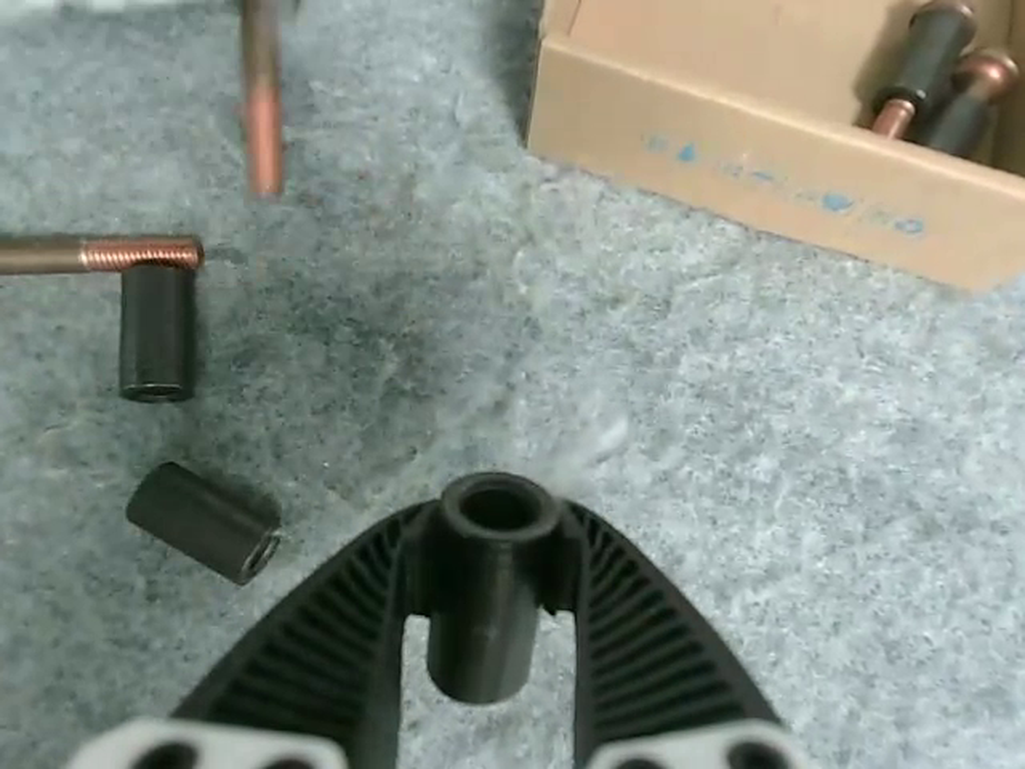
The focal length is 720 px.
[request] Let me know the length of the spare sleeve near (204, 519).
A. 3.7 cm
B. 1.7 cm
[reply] A
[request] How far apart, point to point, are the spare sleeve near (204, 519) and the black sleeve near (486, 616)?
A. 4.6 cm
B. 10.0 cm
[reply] B
